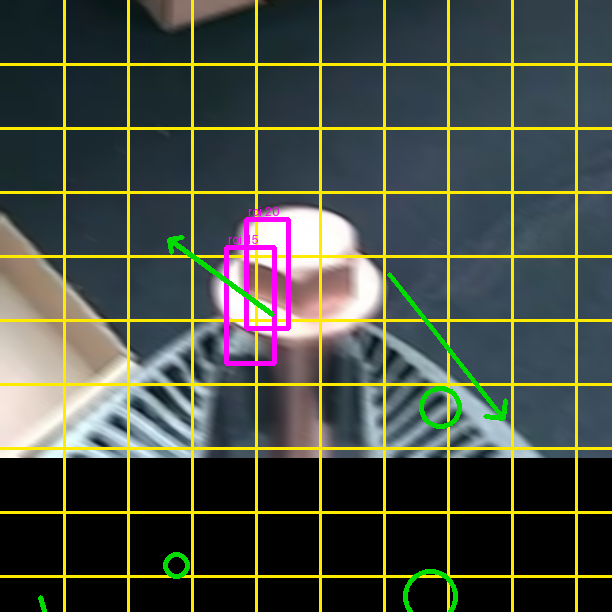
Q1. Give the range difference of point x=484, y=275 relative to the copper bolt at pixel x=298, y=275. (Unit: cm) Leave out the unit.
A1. 27.2

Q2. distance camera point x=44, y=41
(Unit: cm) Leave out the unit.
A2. 40.6

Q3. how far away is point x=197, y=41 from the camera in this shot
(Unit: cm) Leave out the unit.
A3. 42.9

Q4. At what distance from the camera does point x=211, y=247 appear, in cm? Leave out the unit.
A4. 36.1

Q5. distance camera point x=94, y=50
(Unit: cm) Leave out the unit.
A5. 41.0

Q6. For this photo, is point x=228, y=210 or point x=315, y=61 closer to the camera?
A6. point x=228, y=210

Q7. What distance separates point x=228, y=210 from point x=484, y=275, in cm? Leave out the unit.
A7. 12.2

